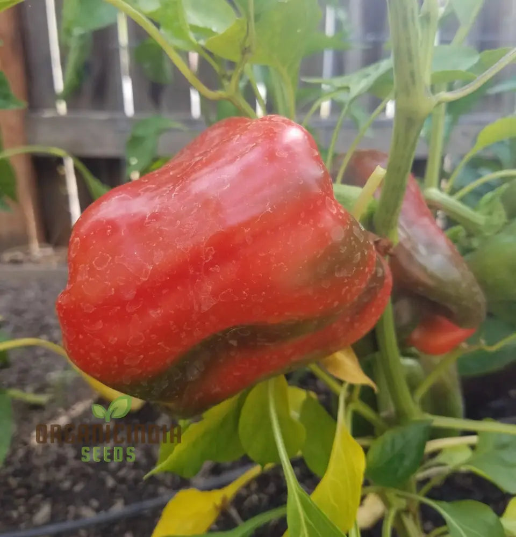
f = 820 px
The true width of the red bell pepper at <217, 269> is 7.4 centimetres.
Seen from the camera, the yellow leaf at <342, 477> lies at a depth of 28.1 centimetres.
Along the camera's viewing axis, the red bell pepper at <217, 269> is 25.3 centimetres out.
